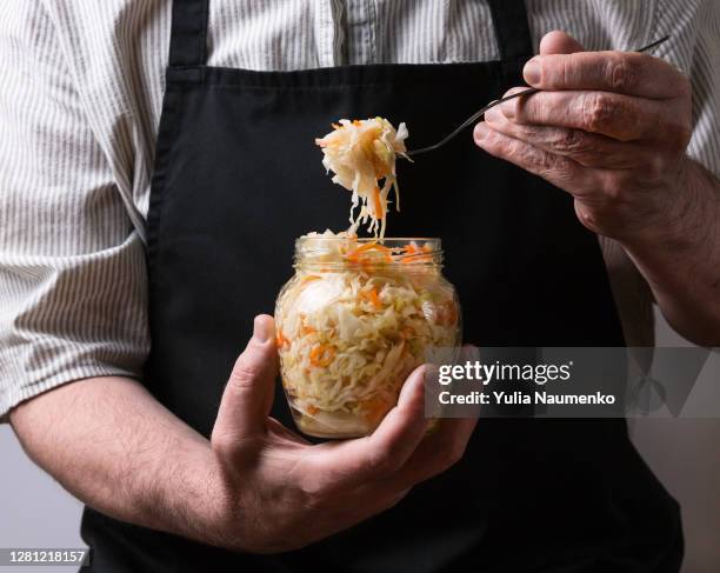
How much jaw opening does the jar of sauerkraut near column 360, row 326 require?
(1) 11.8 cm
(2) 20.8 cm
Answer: 1
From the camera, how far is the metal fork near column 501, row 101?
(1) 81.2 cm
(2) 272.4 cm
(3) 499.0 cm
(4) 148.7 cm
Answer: 1
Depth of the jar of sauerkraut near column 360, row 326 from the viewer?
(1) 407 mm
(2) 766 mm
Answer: 2
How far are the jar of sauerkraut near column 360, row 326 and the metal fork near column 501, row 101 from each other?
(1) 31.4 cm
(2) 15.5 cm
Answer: 2
